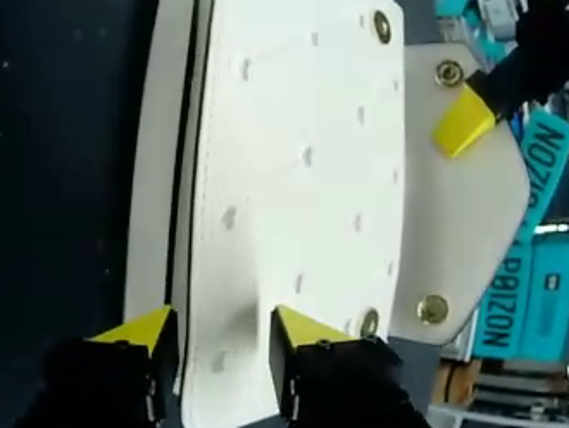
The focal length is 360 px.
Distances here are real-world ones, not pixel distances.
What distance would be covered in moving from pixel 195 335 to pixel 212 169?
0.051 meters

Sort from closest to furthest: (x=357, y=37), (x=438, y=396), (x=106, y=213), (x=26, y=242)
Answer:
1. (x=26, y=242)
2. (x=106, y=213)
3. (x=357, y=37)
4. (x=438, y=396)

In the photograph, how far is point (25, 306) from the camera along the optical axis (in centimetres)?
10.4

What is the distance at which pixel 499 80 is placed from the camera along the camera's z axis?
0.172 meters

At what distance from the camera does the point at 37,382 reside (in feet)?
0.349

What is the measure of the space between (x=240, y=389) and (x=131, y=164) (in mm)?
97

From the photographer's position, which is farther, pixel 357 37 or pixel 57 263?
pixel 357 37

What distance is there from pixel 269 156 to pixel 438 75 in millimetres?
147

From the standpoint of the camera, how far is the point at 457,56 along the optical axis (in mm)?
200

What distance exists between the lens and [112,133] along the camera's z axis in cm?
13.0

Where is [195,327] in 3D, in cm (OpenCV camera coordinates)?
(-2.6, 3.5, 10.6)

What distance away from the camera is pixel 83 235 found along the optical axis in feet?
0.403

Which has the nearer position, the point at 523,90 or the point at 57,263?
the point at 57,263

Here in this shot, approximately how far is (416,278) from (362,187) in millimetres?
78

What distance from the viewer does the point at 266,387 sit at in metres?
0.132

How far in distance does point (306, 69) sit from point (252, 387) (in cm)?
12.3

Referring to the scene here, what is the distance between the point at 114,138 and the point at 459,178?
183mm

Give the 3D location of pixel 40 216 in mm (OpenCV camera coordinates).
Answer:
(-86, 3, 109)

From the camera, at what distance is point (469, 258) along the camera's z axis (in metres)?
0.191

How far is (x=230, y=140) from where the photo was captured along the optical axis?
0.111 metres

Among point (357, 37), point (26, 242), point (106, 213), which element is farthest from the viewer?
point (357, 37)

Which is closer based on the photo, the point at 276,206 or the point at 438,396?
the point at 276,206

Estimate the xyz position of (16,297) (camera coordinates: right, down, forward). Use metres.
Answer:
(-0.092, 0.033, 0.102)
